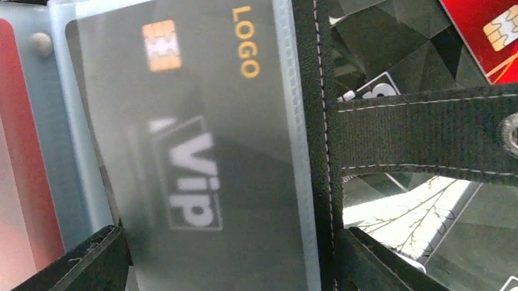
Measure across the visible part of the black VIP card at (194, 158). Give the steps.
True span ≈ 5.0 cm
Edges: (109, 176), (290, 140)
Apparent span = √((290 − 109)² + (176 − 140)²) = 185 px
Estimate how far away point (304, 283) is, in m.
0.09
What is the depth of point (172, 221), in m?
0.09
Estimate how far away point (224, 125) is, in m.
0.08
